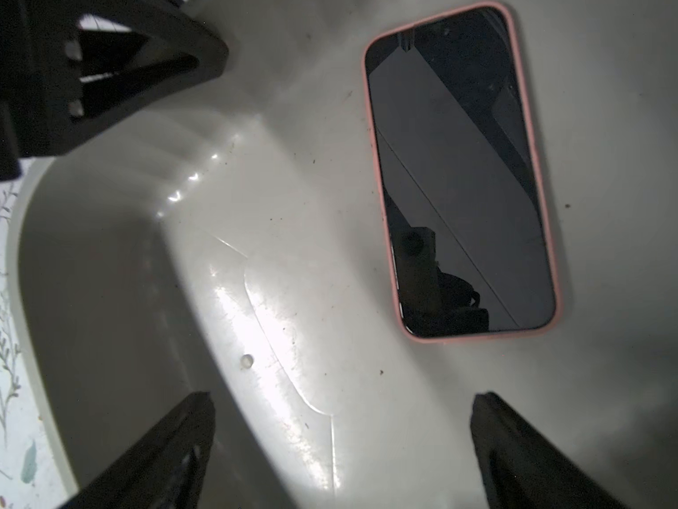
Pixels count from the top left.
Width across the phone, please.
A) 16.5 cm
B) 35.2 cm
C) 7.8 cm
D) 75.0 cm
C
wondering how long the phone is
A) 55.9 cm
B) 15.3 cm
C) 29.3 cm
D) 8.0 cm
B
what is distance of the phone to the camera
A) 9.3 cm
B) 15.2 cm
B
